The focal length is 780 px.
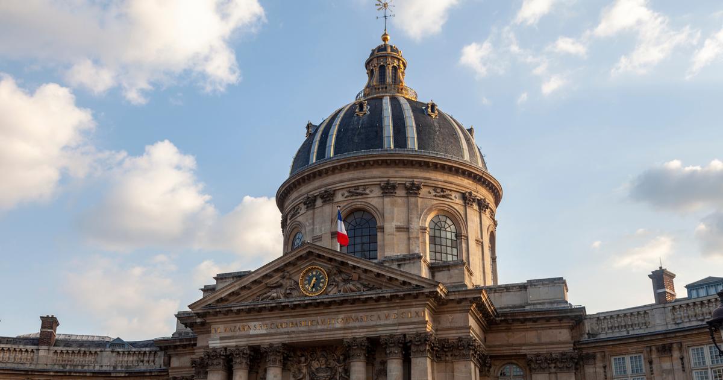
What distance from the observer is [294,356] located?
3391 cm

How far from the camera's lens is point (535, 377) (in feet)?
114

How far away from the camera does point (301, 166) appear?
46.2m

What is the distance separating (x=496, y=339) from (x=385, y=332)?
6636 mm

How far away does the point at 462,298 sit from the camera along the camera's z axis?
107 ft

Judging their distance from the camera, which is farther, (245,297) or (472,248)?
(472,248)

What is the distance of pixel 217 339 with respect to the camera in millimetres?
34156

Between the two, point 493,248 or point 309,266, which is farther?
point 493,248

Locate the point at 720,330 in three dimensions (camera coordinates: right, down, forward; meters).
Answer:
(6.99, 2.73, 15.26)

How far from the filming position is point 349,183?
141 feet

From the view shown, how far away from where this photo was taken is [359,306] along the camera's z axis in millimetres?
32750

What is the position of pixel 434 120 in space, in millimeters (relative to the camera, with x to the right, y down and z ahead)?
(4203, -3993, 45438)

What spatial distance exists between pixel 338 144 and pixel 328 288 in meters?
13.1

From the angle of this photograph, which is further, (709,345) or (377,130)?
(377,130)

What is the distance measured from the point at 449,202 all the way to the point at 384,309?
38.5 ft

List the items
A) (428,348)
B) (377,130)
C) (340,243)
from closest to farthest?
(428,348) < (340,243) < (377,130)

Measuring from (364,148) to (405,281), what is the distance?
13067mm

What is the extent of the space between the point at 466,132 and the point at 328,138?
8.54 metres

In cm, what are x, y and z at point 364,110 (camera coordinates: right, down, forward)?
(16, -461, 4569)

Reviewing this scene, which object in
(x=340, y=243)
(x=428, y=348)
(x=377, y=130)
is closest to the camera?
(x=428, y=348)

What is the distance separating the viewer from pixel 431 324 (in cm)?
3241

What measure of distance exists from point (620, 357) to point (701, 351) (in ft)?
11.2

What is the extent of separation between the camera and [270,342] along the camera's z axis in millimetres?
33375
